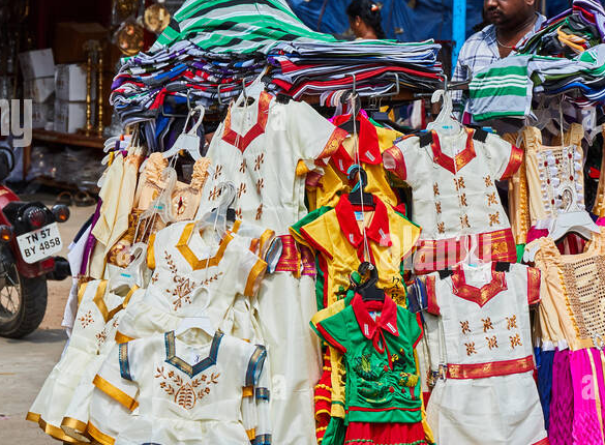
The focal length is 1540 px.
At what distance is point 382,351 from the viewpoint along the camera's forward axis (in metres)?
4.85

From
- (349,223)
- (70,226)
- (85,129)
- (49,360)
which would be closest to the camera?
(349,223)

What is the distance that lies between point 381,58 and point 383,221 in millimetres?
565

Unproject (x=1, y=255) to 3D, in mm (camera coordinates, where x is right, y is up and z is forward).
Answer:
(-1662, -185, 8732)

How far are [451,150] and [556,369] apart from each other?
0.83m

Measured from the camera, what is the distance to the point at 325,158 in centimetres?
499

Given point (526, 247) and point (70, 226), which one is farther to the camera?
point (70, 226)

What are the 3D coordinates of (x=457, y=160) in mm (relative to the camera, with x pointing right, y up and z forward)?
(518, 206, 5152)

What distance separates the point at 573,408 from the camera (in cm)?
515

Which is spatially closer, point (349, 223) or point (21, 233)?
point (349, 223)

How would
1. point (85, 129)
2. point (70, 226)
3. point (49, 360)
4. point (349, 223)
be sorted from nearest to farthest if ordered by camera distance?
point (349, 223), point (49, 360), point (70, 226), point (85, 129)

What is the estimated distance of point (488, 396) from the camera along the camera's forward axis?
16.4ft

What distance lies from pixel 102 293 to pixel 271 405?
3.13 feet

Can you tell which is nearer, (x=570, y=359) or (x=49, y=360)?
(x=570, y=359)

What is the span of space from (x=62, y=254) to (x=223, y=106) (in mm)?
3711

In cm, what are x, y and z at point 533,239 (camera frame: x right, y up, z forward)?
(80, -6, 534)

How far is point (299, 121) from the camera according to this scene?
498 cm

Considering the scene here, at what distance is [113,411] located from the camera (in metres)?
4.91

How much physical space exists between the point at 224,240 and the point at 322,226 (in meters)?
0.31

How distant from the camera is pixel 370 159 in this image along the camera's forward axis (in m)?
5.04

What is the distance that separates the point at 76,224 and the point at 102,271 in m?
8.72

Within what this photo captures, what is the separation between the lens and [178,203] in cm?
543

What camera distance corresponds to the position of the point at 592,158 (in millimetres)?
5702
